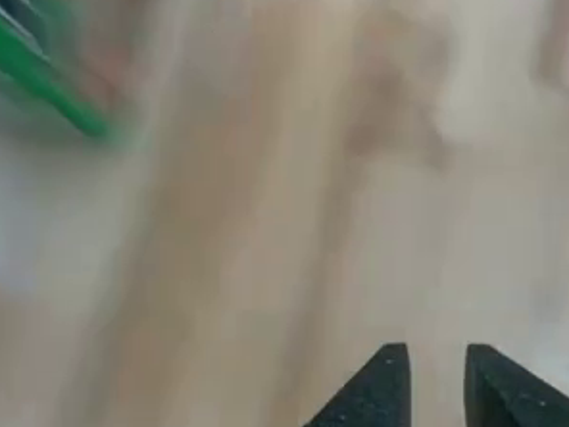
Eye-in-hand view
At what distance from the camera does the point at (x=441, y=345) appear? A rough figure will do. I'd estimate 12 inches.
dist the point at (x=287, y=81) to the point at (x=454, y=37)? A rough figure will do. Around 4 inches, point to point.
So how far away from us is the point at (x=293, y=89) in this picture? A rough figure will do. Somewhere near 15 inches.
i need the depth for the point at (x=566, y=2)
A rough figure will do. The point at (x=566, y=2) sits about 14 inches away.
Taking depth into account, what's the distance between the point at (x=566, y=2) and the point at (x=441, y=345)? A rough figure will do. That's roughly 8 inches.
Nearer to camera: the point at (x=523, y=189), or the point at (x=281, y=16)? The point at (x=523, y=189) is nearer the lens.
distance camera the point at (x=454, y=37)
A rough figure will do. Somewhere near 14 inches.
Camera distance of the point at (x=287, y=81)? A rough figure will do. The camera is 15 inches from the point at (x=287, y=81).
